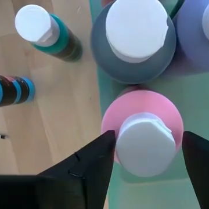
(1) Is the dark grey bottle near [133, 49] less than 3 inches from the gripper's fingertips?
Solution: Yep.
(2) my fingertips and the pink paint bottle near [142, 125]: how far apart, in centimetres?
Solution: Roughly 3.0 centimetres.
